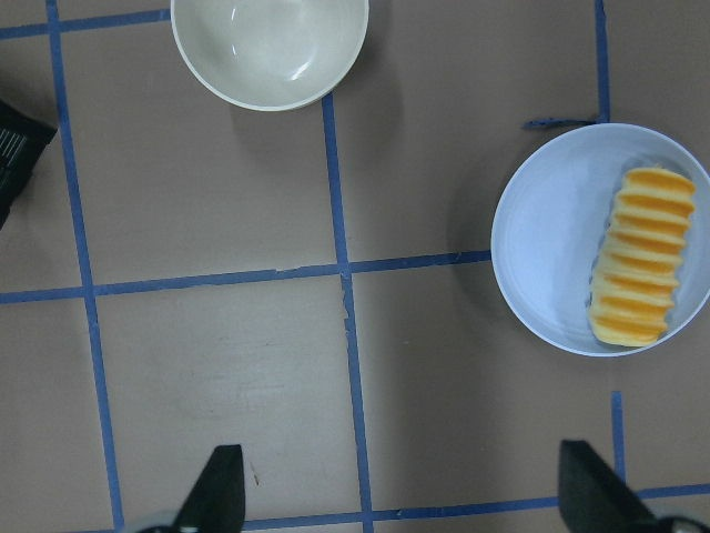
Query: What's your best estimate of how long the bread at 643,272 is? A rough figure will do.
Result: 15 cm
